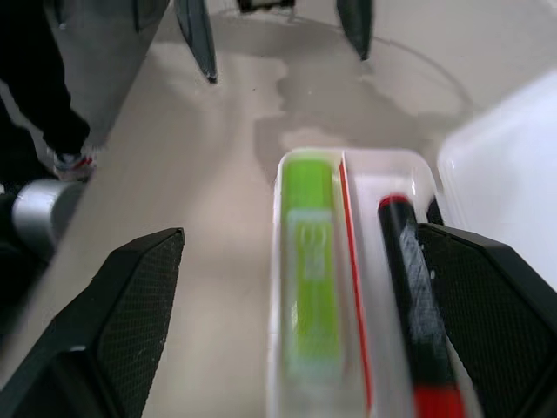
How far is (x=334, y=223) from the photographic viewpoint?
7.39 inches

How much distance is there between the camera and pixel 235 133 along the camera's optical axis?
24.7cm

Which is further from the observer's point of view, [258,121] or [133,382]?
[258,121]

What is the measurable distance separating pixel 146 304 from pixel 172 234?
0.026 meters

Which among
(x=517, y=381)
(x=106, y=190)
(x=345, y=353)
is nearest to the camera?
(x=517, y=381)

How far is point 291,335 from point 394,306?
0.056 m

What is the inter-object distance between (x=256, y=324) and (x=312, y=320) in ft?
0.097

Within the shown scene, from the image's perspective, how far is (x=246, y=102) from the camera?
26.8 centimetres

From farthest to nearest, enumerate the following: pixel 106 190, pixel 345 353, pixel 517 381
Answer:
pixel 106 190, pixel 345 353, pixel 517 381

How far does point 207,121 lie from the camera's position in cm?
25.6

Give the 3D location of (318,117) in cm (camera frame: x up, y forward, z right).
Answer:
(6.9, 25.8, 3.3)

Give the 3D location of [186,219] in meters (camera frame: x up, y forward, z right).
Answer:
(-0.006, 0.203, -0.051)

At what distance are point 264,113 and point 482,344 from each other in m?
0.220

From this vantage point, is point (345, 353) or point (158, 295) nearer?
point (158, 295)

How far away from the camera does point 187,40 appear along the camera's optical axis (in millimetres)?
163

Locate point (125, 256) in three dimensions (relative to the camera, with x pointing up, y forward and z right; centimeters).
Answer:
(-1.0, 7.2, -3.1)

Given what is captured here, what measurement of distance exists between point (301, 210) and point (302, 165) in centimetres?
3.0

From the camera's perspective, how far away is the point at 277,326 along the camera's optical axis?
15.9cm

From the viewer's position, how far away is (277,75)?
288mm

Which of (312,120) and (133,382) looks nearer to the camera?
(133,382)

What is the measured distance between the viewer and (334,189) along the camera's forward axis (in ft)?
0.671

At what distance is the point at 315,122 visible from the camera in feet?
0.836

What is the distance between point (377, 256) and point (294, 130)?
112mm
